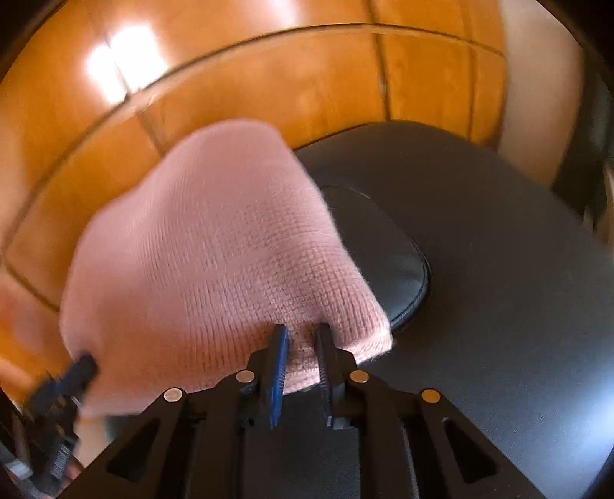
Not the pixel distance, the real one: how far is pixel (111,260) from pixel (266,80), in inches? I'd say 10.9 inches.
I need to know which of pixel (304,408) and pixel (111,260) is farther from the camera. I think pixel (111,260).
Let me know the depth of pixel (368,460). (in inches) The depth is 1.6 inches.
the camera and pixel (266,80) more than 7 inches apart? (Y/N) Y
What's the depth of pixel (396,209) in this frame, in inches? Close to 7.3 inches.
distance from camera to pixel (180,220), in inches? It's 5.6 inches away.
Is pixel (165,205) at less than 3 inches from the camera? (Y/N) N
How far apart, point to point, are pixel (368,460) and pixel (304,408), in inches? It's about 3.2 inches.
